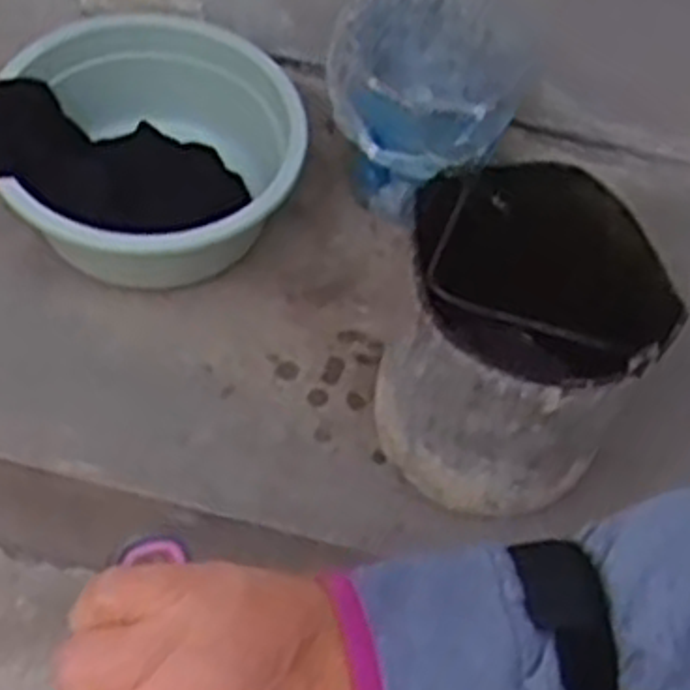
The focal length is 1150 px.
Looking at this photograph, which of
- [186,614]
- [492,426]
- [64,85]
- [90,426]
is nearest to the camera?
[186,614]

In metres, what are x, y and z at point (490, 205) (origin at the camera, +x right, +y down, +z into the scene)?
(0.146, -0.140, 1.157)

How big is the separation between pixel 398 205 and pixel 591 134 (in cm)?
29.2

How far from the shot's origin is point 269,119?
1.51 meters

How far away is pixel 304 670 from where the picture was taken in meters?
0.36

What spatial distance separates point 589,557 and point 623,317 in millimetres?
856

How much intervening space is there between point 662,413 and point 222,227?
1.805 ft

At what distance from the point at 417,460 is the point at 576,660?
899 mm

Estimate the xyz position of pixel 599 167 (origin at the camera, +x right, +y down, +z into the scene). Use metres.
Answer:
(0.352, -0.245, 1.594)

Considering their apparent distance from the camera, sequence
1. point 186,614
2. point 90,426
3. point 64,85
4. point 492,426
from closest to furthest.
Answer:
point 186,614 < point 492,426 < point 90,426 < point 64,85

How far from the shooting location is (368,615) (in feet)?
1.25

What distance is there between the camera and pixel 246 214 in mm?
1362

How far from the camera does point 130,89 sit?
5.089 ft

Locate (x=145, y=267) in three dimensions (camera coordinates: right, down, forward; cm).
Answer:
(-24.0, -9.3, 141.7)

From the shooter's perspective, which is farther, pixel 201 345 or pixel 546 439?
pixel 201 345

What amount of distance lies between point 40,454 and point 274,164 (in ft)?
1.55

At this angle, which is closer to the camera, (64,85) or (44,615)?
(44,615)

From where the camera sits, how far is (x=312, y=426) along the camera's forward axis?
53.62 inches

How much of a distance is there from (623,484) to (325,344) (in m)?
0.40

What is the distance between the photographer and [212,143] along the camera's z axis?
5.073 feet

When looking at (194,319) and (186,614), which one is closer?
(186,614)

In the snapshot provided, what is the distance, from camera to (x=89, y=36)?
5.065ft

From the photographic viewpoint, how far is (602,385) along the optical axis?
103.8cm
